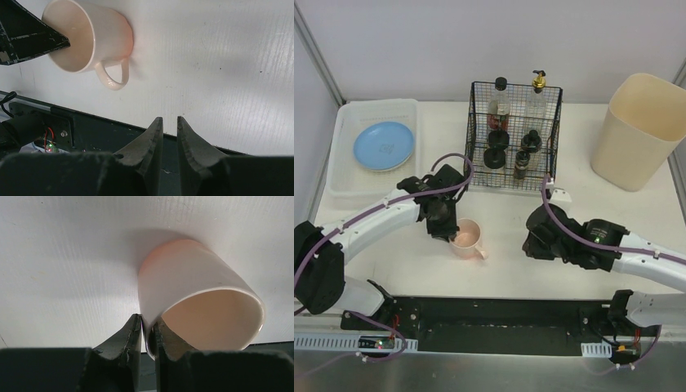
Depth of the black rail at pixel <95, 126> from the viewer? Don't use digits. thirty-seven centimetres
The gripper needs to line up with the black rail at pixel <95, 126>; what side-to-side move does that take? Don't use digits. left: fourteen centimetres
